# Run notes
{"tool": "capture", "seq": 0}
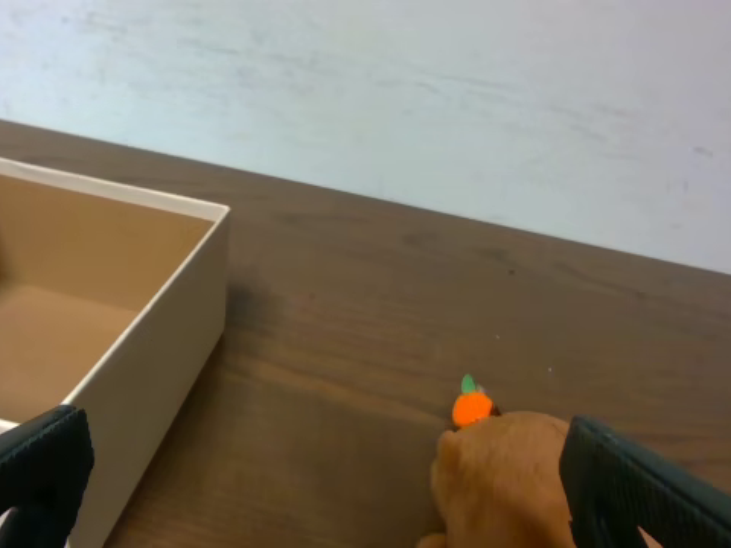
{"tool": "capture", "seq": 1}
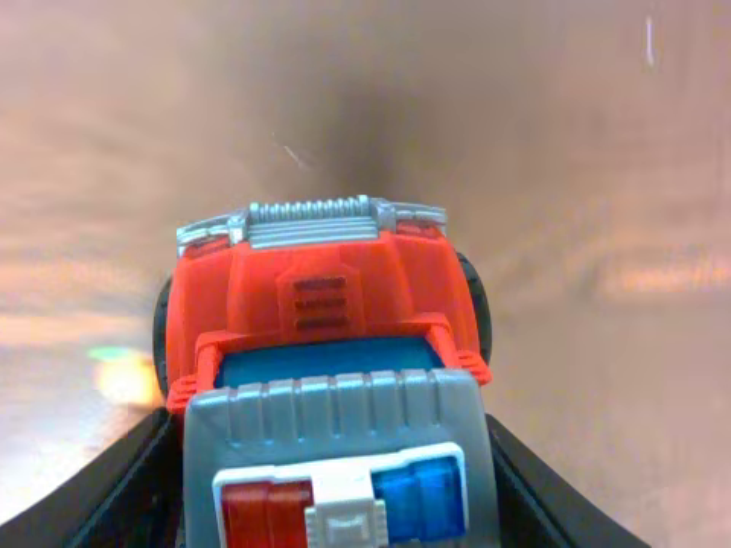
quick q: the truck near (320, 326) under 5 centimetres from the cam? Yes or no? No.
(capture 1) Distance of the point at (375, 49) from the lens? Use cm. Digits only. 28.4
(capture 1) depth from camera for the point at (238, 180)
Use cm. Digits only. 26.3
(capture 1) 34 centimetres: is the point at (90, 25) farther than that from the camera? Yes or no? No.
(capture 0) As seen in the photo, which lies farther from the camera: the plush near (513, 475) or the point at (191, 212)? point at (191, 212)
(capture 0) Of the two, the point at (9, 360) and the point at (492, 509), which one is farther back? point at (9, 360)
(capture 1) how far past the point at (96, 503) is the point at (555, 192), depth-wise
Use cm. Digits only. 23.1
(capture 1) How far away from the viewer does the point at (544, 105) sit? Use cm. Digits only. 29.6
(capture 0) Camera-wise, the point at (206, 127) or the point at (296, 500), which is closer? point at (296, 500)
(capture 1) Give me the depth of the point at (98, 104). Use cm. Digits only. 25.5
